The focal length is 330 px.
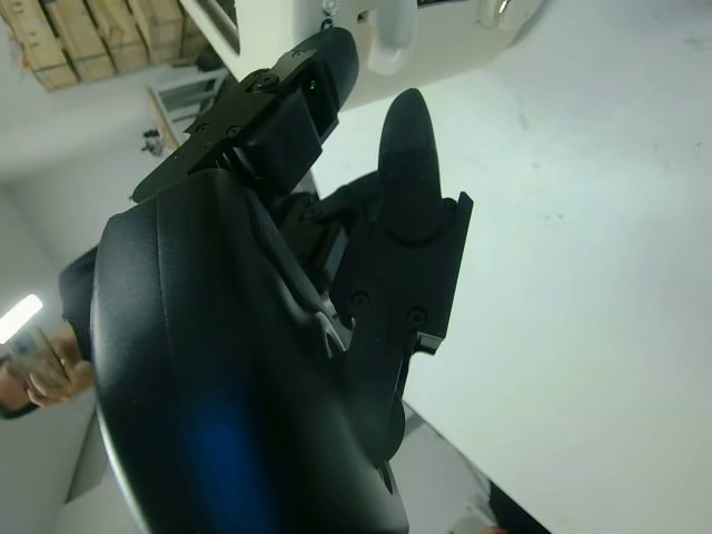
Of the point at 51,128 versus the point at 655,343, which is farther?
the point at 51,128

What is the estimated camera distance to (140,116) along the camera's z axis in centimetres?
286.5

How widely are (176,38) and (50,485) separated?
3677 millimetres

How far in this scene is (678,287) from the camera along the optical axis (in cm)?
19.4

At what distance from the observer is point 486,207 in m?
0.293

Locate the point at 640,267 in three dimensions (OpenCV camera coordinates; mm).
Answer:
(186, 6, 208)

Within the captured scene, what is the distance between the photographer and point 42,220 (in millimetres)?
3079

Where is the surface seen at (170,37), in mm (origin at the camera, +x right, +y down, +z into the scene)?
(-1360, -1703, 2524)

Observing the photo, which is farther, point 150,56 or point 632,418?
point 150,56

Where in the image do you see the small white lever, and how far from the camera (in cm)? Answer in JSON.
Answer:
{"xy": [389, 38], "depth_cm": 12.9}

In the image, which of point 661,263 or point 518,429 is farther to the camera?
point 518,429

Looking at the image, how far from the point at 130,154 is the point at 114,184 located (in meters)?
0.342

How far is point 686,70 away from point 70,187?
3.976 m

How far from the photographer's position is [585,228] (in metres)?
0.227

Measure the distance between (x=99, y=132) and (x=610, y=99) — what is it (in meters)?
3.653

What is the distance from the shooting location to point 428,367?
21.06 inches

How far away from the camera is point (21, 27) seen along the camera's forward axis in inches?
80.44

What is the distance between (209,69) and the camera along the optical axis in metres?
2.795
